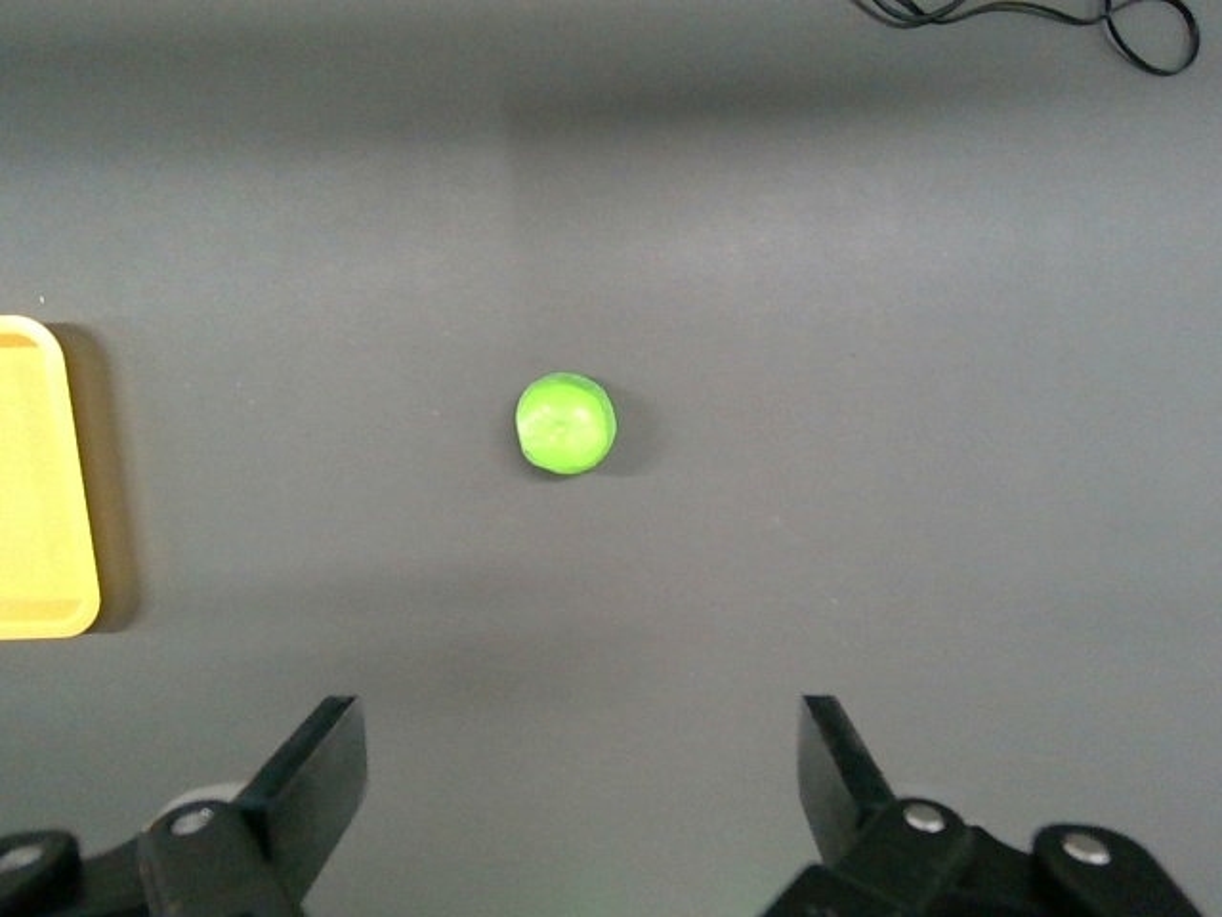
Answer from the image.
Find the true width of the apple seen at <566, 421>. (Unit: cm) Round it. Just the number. 8
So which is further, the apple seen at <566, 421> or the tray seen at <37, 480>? tray
